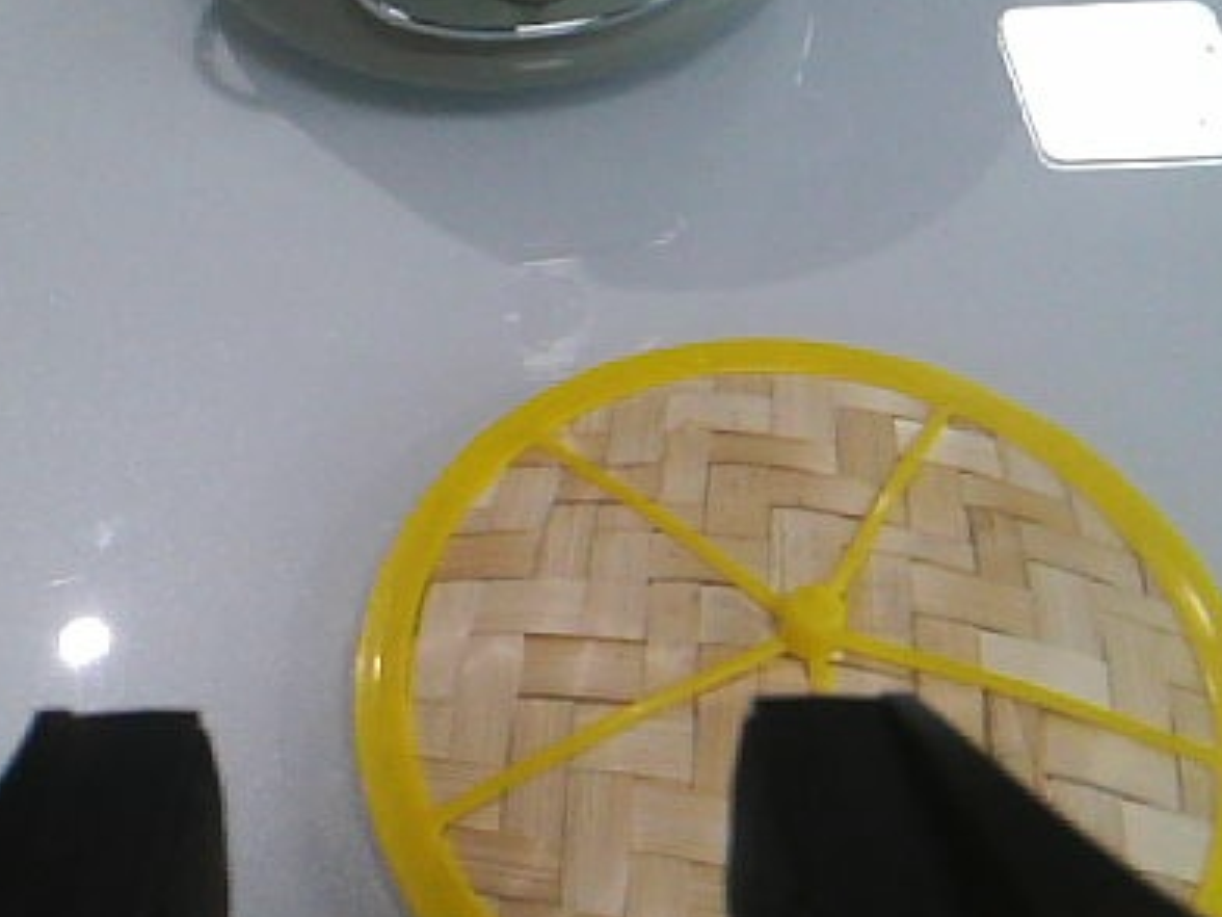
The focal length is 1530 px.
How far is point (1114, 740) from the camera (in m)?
0.357
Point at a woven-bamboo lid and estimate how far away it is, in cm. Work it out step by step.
Pixel: (709, 528)
Opposite edges: (409, 907), (1169, 525)
Span in the image = sqrt((1169 - 409)^2 + (907 - 525)^2) = 851 px
Physical span ≈ 22.0 cm
Depth = focal length * physical span / span in the image = 1530 * 22.0 / 851 = 39.6 cm
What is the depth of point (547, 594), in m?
0.386
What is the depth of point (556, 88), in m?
0.546
